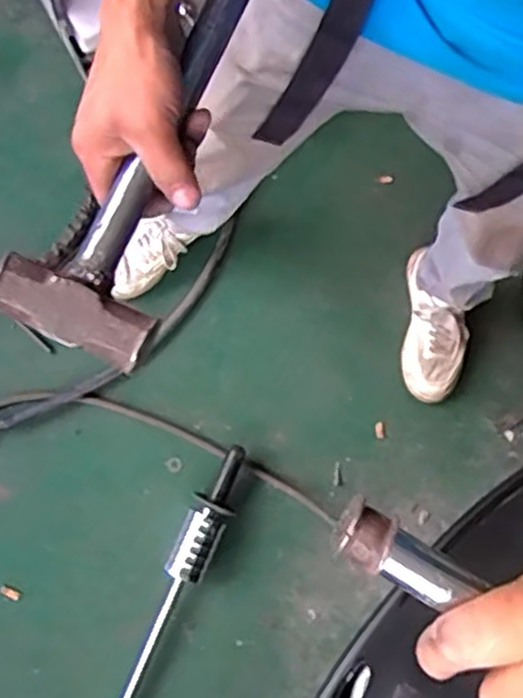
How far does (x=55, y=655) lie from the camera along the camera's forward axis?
1.154 m

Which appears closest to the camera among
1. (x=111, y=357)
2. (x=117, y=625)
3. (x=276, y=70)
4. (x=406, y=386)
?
(x=111, y=357)

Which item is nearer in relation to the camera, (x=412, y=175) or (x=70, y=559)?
(x=70, y=559)

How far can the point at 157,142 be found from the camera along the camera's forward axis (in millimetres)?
419

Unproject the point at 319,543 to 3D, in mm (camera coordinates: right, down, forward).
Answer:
(97, 326, 1247)

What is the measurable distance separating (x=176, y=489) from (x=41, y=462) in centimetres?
23.4

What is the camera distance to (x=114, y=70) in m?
0.411

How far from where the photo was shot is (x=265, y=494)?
1.235m

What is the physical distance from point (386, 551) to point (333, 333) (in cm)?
100.0

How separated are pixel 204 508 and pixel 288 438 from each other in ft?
0.627

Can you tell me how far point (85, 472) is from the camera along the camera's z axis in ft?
3.960

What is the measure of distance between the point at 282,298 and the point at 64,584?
606 mm

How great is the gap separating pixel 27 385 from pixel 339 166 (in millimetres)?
688

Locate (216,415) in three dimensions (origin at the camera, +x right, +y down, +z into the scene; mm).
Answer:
(-79, 113, 1238)

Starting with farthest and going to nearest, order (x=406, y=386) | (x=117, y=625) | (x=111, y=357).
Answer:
1. (x=406, y=386)
2. (x=117, y=625)
3. (x=111, y=357)

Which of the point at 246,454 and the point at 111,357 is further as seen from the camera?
the point at 246,454

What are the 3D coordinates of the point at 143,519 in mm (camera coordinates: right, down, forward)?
(-198, 283, 1202)

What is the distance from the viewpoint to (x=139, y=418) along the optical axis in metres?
1.220

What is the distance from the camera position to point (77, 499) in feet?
3.943

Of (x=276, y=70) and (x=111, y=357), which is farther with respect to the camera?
(x=276, y=70)

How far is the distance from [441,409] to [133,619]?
0.633 metres

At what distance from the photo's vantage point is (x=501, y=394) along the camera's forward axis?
1319 millimetres

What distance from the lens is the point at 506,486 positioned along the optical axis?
0.844 meters
